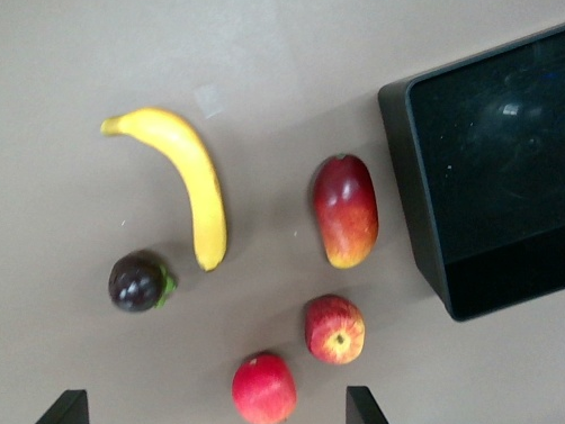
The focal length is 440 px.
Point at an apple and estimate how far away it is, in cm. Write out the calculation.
Location: (262, 382)
Opposite edges: (252, 357), (274, 423)
Size in the image = √((274 - 252)² + (423 - 357)²) = 70 px
Physical size ≈ 7.8 cm
Depth = focal length × physical size / size in the image = 440 × 7.8 / 70 = 49.0 cm
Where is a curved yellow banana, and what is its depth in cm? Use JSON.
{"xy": [158, 127], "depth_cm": 42.2}
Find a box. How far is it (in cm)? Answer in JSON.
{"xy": [495, 133], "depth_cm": 46.7}
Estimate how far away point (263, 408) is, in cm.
49.0
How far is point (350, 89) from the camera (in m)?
0.45
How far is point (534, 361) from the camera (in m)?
0.57
